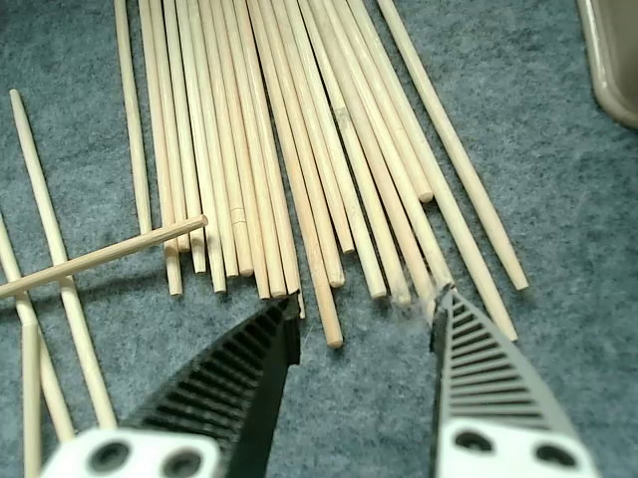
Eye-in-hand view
Prompt: I'm trying to figure out if the spot at (50, 76) or the spot at (288, 56) is closer to the camera. Which?
Response: spot at (288, 56)

Prompt: Can you tell how far the spot at (623, 433) is from the camera? [inches] Leave out the unit.
Response: 5.1

Prompt: Which is nearer to us in this shot, the spot at (514, 173) or the spot at (209, 143)?
Response: spot at (514, 173)

Prompt: The spot at (515, 357) and the spot at (50, 76): distance? [inches] Leave out the unit.
Response: 9.7

Prompt: Is the spot at (515, 357) at less than 1.9 in from the camera?
Response: no

